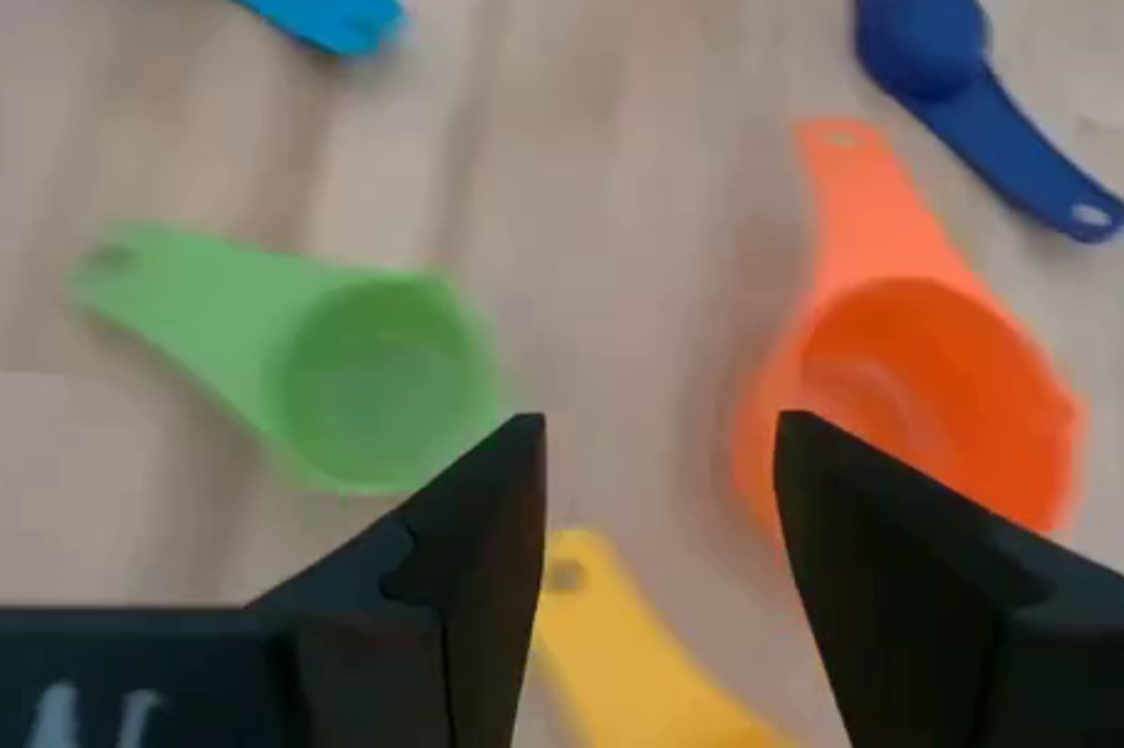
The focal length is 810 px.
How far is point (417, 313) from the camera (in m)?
0.224
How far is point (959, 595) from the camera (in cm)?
6.3
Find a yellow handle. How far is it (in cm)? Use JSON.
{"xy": [639, 699], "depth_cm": 21.7}
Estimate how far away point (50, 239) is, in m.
0.236
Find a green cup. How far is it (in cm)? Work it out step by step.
Pixel: (342, 355)
Edges: (147, 340), (502, 405)
Apparent size = sqrt((502 - 147)**2 + (405 - 340)**2) = 361 px
Actual size ~ 9.7 cm
Depth = focal length * actual size / apparent size = 810 * 9.7 / 361 = 21.8 cm
